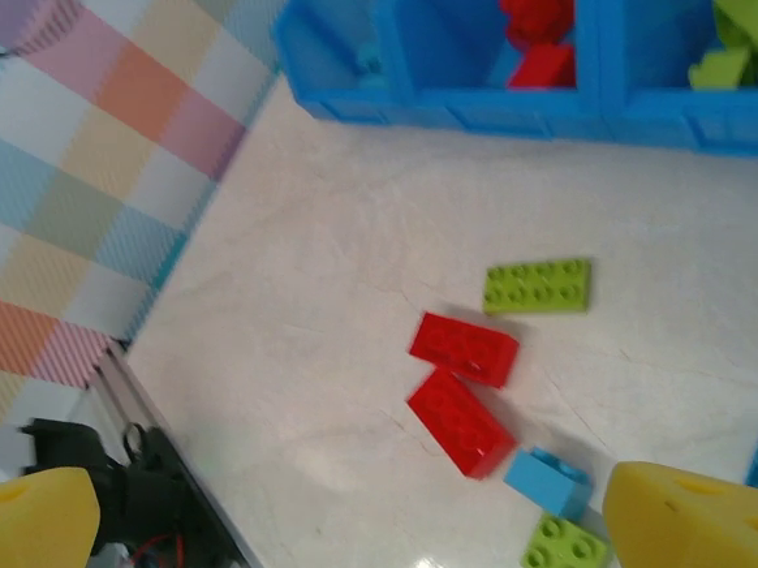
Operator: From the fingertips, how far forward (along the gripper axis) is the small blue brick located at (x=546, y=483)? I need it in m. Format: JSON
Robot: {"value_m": 0.115}
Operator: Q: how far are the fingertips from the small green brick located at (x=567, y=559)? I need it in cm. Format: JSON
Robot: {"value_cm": 20.3}
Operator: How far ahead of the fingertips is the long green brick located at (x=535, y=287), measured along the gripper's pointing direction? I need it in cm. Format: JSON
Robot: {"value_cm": 21.5}
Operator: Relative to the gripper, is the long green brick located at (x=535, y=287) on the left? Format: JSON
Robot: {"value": false}
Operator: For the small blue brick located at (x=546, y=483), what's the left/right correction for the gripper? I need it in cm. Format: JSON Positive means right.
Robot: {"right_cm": 9.8}
